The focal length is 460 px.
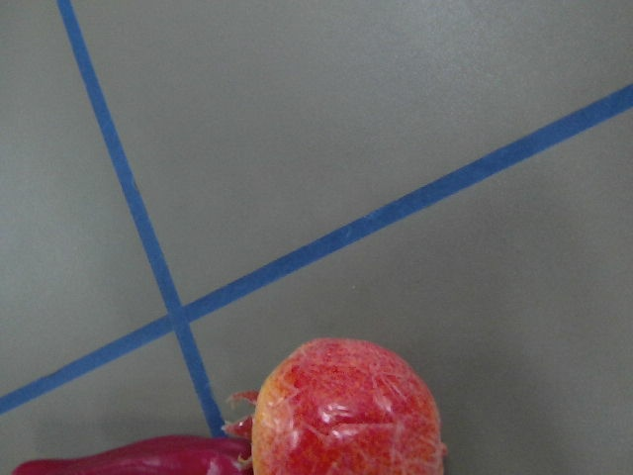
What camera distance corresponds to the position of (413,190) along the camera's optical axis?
229 millimetres

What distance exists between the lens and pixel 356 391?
0.170 m

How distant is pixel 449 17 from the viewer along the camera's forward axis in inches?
9.13

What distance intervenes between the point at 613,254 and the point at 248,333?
18.1 centimetres

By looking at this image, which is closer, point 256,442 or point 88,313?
point 256,442

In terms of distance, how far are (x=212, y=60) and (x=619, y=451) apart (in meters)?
0.284

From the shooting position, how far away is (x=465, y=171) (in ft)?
0.729

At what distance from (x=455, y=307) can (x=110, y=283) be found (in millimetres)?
200

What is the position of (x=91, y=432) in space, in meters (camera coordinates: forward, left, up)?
(0.272, 0.135, -0.118)

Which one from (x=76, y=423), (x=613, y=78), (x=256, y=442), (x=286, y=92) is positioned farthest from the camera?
(x=76, y=423)

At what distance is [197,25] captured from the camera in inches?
10.77

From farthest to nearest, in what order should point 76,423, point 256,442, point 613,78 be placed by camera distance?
point 76,423 > point 613,78 > point 256,442

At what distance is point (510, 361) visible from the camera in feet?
0.691

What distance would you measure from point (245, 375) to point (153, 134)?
6.01 inches

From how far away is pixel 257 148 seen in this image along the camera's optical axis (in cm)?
25.6

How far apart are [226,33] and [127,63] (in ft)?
0.229

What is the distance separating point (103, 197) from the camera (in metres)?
0.283

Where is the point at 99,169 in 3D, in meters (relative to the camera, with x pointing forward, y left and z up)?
(0.286, 0.136, 0.041)

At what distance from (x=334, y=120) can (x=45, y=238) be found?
0.660 ft

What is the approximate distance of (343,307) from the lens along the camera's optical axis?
235 mm

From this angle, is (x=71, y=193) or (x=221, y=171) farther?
(x=71, y=193)

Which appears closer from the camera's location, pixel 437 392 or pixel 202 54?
pixel 437 392

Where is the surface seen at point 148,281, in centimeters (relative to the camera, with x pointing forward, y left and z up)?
(26.9, 9.9, -2.7)
